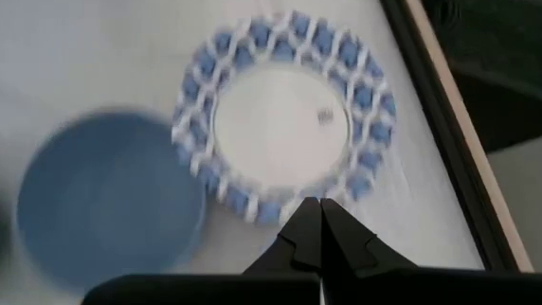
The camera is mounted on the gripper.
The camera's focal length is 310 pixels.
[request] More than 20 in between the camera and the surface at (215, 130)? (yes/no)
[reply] no
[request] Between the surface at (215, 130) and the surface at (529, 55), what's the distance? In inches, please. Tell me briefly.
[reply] Measured in 3D, the distance from the surface at (215, 130) to the surface at (529, 55) is 28 in.
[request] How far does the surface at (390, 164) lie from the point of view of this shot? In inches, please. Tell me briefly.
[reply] Along the camera's viewing axis, the surface at (390, 164) is 12 in out.
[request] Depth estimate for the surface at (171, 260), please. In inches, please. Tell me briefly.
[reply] The surface at (171, 260) is at a depth of 10 in.
